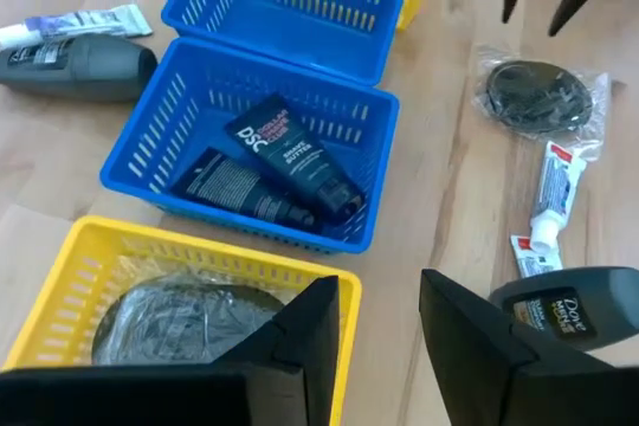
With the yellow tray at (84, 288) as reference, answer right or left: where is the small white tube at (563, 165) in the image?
right
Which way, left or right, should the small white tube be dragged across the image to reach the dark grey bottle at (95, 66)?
left
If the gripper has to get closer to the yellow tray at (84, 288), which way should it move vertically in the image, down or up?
down
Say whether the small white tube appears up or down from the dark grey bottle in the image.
down
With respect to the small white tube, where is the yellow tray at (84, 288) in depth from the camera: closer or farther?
closer
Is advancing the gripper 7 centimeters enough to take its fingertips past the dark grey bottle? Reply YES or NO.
NO
